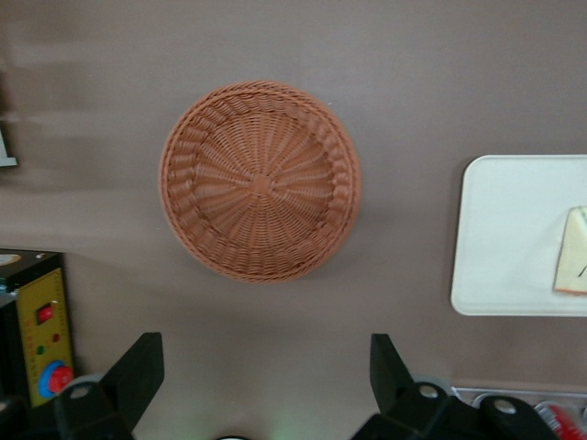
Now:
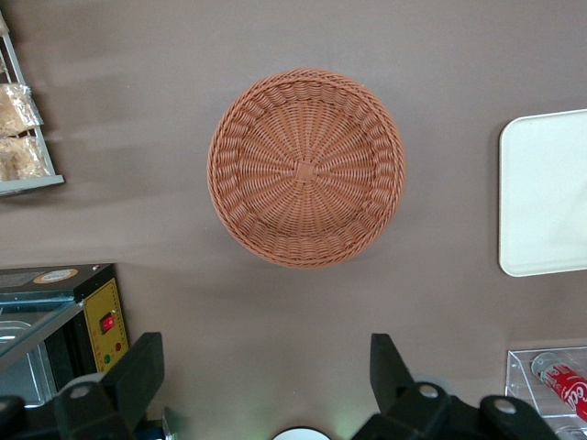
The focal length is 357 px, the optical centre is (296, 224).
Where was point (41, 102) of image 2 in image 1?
[1, 80]
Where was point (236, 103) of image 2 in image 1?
[193, 107]
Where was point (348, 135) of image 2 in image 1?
[309, 153]
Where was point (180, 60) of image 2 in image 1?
[145, 56]
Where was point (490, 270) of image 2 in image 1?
[441, 305]
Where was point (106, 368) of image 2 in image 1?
[38, 360]
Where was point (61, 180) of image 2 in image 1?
[14, 163]
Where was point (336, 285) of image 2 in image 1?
[284, 301]
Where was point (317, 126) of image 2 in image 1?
[278, 139]
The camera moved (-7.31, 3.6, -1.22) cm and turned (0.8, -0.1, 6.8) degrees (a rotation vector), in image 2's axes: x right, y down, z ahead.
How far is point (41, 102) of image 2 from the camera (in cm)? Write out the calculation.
Same point in image 1: (1, 80)
Lens distortion: small
Without the rotation = (1, 80) rotated by (-0.8, 0.1, -6.8) degrees = (-11, 122)
Disparity in x = -11 − 41 = -52 px
Pixels from centre = -11 − 296 = -307 px
Depth = (focal length × move right − pixels from centre × move ahead) ÷ disparity = (357 × (-7.31) − (-307) × (-1.22)) ÷ (-52) = (-2609.67 − 374.54) ÷ (-52) = -2984.21 ÷ (-52) = 57.4 cm
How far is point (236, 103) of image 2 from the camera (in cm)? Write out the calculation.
Same point in image 1: (193, 107)
Lens distortion: small
Without the rotation = (193, 107) rotated by (-0.8, 0.1, -6.8) degrees = (181, 125)
Disparity in x = 181 − 236 = -55 px
Pixels from centre = 181 − 296 = -115 px
Depth = (focal length × move right − pixels from centre × move ahead) ÷ disparity = (357 × (-7.31) − (-115) × (-1.22)) ÷ (-55) = (-2609.67 − 140.3) ÷ (-55) = -2749.97 ÷ (-55) = 50.0 cm
